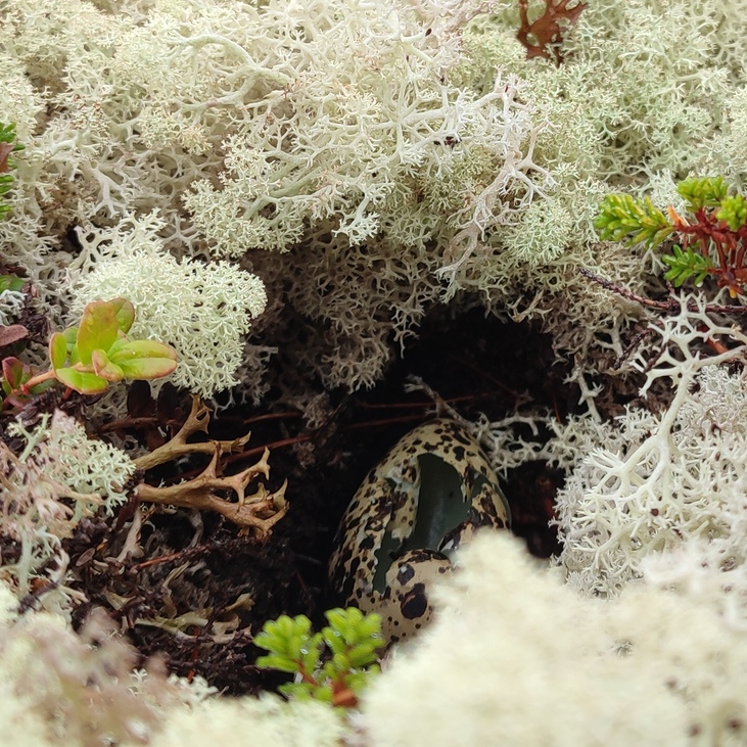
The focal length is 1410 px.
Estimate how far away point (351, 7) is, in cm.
29.6
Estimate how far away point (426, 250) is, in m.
0.311
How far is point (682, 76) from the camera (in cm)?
32.7
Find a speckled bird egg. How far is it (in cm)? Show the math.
Location: (415, 523)
Endpoints: (364, 611), (467, 431)
Apparent size = √((467 - 364)² + (611 - 431)²) = 207 px
Physical size ≈ 4.4 cm
Distance = focal length · physical size / apparent size = 1410 · 4.4 / 207 = 30.0 cm
